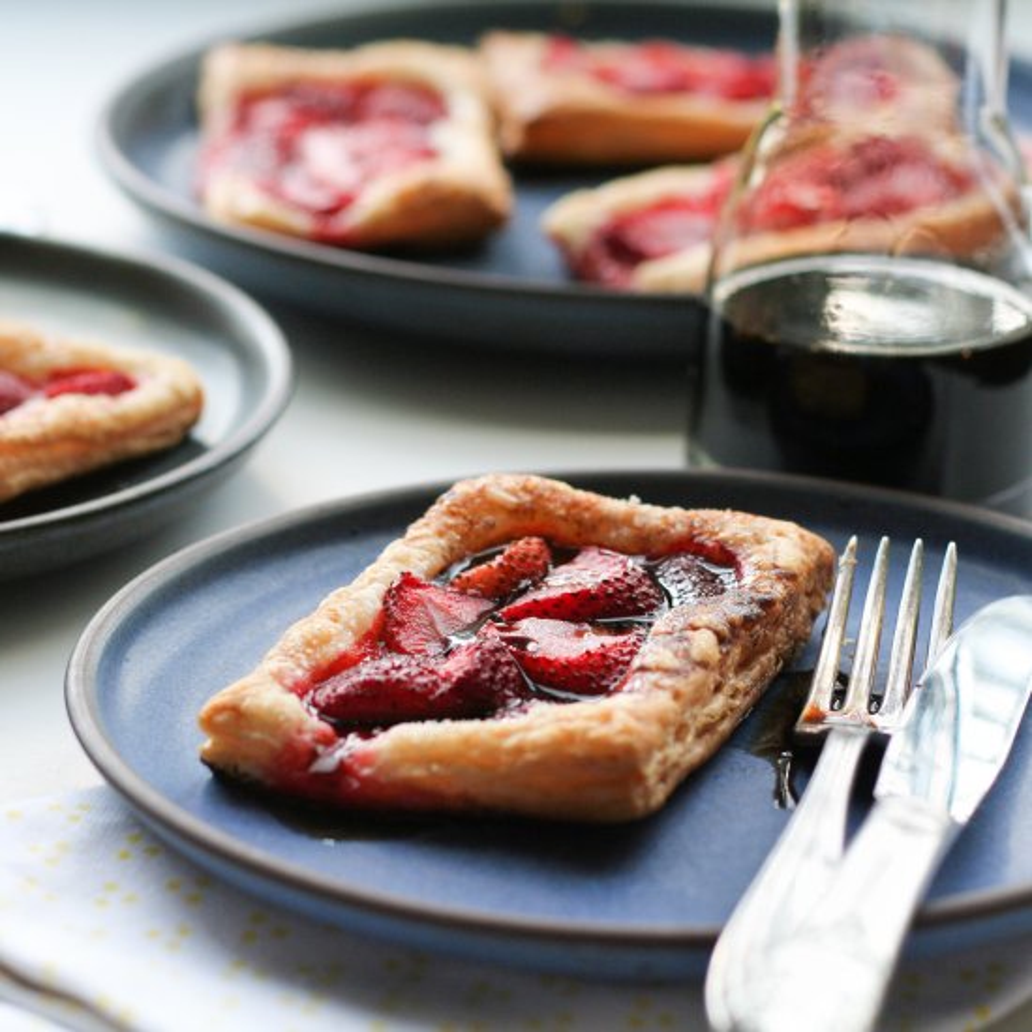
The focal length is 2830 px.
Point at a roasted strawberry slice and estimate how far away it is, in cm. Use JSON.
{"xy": [424, 685], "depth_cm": 56.2}
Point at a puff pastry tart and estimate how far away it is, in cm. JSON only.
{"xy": [528, 655], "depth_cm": 57.5}
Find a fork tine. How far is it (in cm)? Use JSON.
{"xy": [830, 644], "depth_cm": 59.6}
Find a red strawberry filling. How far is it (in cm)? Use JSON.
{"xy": [507, 635], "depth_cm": 58.2}
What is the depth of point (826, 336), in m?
0.686
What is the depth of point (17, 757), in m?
0.612
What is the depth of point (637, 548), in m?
0.628
